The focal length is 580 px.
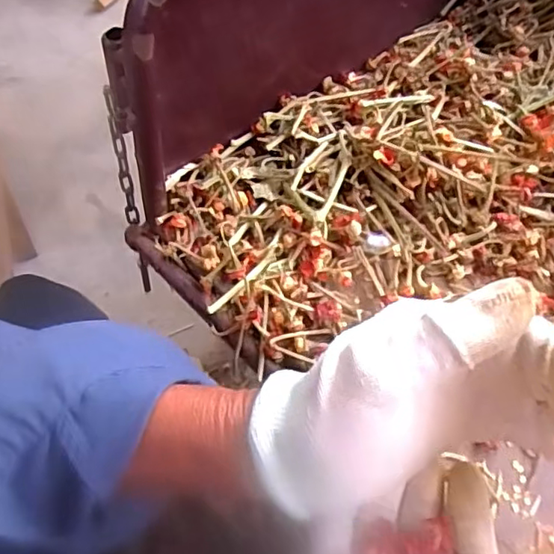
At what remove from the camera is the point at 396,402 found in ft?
0.747

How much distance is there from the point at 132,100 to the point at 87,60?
972mm

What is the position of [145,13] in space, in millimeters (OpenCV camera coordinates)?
(-74, -150, 312)

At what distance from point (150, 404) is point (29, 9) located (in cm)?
137.1

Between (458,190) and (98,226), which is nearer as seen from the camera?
(458,190)

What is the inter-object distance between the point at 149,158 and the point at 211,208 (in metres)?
0.076

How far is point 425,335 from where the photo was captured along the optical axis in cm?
22.6

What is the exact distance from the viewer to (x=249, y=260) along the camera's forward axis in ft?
1.420

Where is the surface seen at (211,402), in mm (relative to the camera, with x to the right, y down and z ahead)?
(-30, 55, 264)

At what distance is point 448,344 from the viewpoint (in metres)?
0.222

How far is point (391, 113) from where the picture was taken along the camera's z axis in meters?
0.499

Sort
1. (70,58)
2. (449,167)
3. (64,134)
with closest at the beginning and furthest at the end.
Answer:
1. (449,167)
2. (64,134)
3. (70,58)

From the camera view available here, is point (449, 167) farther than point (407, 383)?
Yes

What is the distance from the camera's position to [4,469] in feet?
0.895

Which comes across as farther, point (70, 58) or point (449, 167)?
point (70, 58)

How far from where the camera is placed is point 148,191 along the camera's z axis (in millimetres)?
423

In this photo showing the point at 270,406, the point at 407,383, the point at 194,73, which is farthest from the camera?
the point at 194,73

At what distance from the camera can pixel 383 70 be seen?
1.839ft

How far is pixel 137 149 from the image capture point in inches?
15.48

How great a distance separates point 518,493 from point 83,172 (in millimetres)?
879

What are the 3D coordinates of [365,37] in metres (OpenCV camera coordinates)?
(0.088, -0.239, 0.575)

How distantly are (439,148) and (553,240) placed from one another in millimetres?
107

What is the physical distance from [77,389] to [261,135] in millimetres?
293
